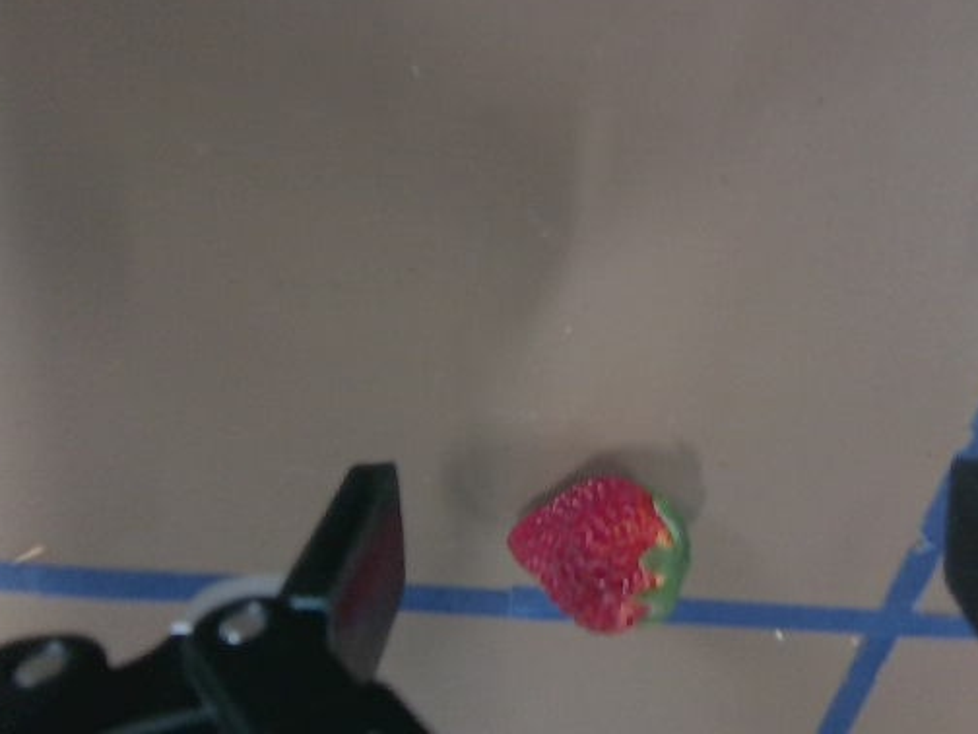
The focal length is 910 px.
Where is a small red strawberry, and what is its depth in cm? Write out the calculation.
Location: (604, 548)
Endpoints: (560, 496), (666, 614)
Size in pixels = √((666 − 560)² + (614 − 496)²) = 159 px
Actual size ≈ 3.7 cm
Depth = focal length × actual size ÷ size in pixels = 910 × 3.7 ÷ 159 = 21.2 cm
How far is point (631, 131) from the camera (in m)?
0.175
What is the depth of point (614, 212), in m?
0.184
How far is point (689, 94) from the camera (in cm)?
17.3
